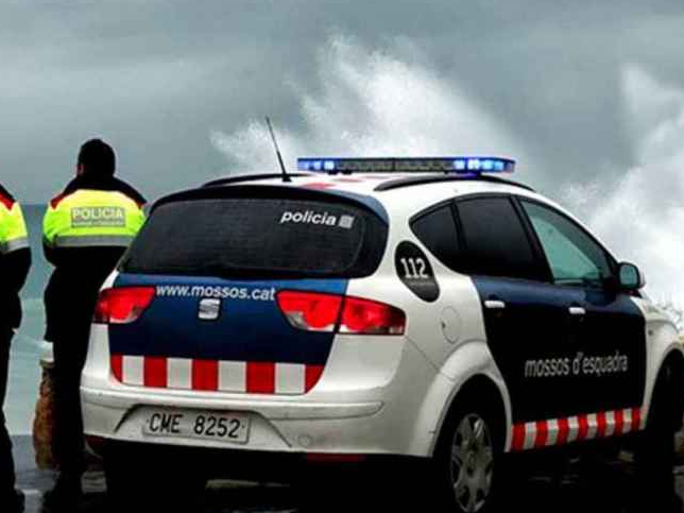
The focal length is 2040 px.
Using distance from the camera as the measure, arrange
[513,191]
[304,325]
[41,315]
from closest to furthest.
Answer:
[304,325] → [513,191] → [41,315]

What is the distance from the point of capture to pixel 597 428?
1054 cm

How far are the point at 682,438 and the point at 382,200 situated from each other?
17.4ft

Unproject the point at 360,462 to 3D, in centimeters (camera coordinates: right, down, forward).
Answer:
(8, 86, 851)

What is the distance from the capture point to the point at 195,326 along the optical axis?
28.5 feet

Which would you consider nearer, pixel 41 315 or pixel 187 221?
pixel 187 221

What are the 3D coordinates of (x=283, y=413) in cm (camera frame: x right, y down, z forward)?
(-25, 66, 849)

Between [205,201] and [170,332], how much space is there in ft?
2.22

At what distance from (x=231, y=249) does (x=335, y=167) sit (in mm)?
1456

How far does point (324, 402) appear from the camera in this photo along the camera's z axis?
27.8 ft

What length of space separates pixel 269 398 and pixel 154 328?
2.12ft

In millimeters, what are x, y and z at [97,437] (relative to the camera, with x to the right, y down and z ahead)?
(-1080, 797, 8963)

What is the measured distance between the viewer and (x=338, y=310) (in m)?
8.52

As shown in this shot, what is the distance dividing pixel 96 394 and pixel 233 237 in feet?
3.04

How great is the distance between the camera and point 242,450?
28.1 feet

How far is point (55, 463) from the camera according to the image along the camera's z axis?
12.1 meters

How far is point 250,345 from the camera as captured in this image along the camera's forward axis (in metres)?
8.59

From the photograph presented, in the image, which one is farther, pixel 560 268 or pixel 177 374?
pixel 560 268

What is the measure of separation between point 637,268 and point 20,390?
169 ft

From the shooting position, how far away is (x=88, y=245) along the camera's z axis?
10.7 metres

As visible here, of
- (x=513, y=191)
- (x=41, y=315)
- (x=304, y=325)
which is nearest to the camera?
(x=304, y=325)

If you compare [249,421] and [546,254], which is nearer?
[249,421]

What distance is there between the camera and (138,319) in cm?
887
